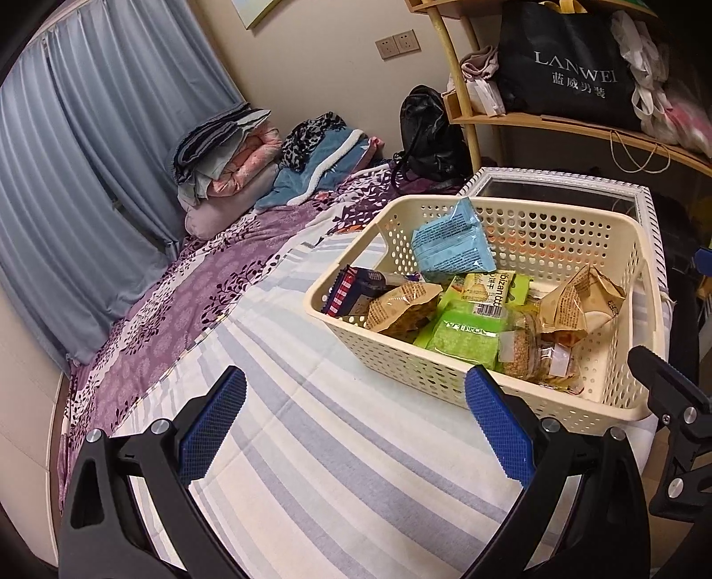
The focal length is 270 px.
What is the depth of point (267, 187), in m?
1.243
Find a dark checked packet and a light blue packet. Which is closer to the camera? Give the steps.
Dark checked packet: pixel (361, 285), depth: about 23.9 cm
Light blue packet: pixel (452, 243), depth: about 27.5 cm
Comparison: 23.9 < 27.5
Closer to the camera: dark checked packet
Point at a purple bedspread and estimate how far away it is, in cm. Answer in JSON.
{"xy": [187, 290], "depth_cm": 93.2}
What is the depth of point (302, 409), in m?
0.285
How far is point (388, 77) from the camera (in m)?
0.811
